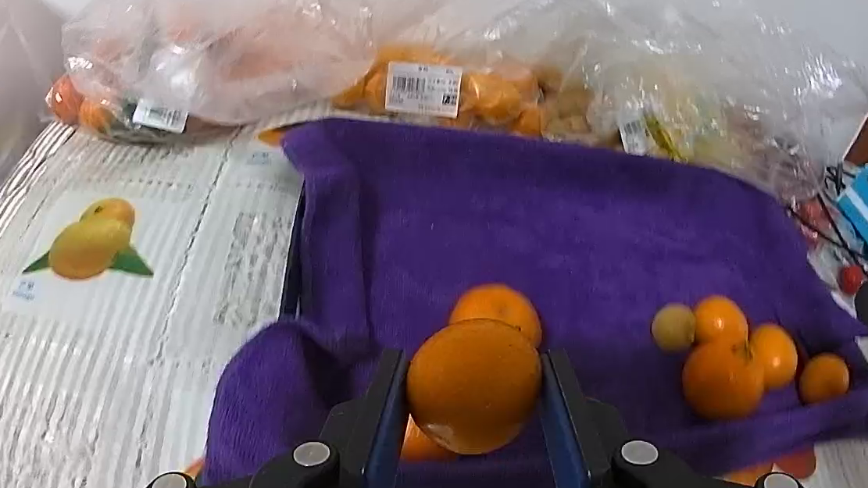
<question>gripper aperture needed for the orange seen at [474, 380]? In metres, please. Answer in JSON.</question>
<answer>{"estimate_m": 0.033}</answer>
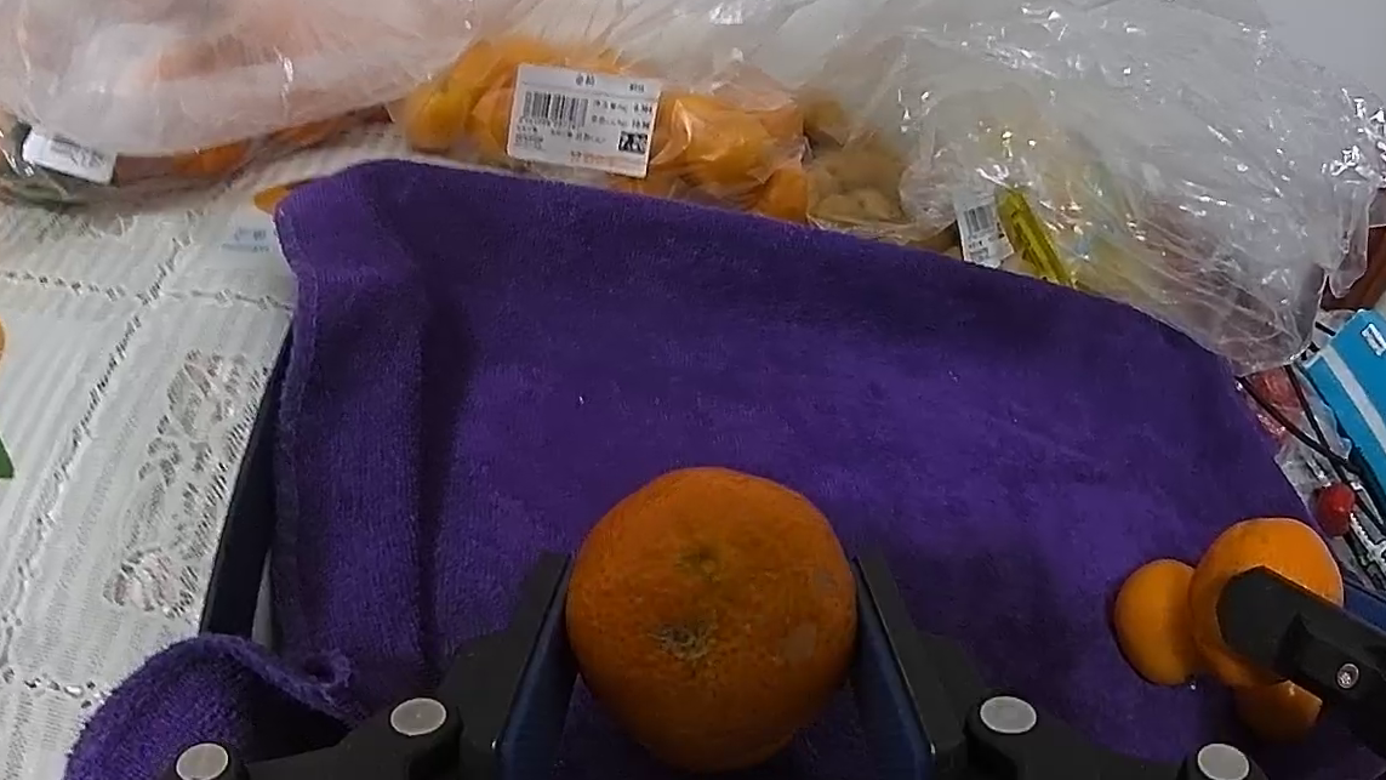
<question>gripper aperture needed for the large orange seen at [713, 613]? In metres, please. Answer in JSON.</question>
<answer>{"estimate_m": 0.042}</answer>
